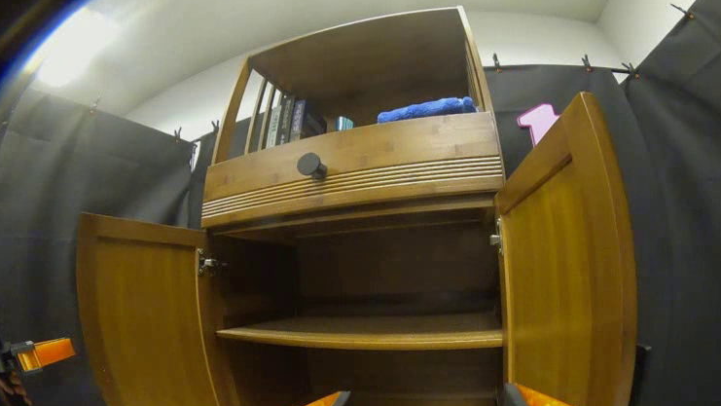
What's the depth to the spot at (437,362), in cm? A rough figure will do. 72 centimetres
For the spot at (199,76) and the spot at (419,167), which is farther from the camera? The spot at (199,76)
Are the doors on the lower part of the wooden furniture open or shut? Both open
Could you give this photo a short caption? A wooden cabinet seen from a low angle in front of dark curtains.
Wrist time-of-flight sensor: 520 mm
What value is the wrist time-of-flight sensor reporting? The wrist time-of-flight sensor is reporting 520 mm.
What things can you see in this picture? I can see a wooden cabinet with two doors and a drawer, some books, a blue cloth-like item, a pink shape, dark curtains held by clips, and orange gripper tips.
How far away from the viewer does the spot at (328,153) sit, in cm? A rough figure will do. 58 centimetres
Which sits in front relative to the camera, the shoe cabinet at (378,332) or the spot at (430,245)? The shoe cabinet at (378,332)
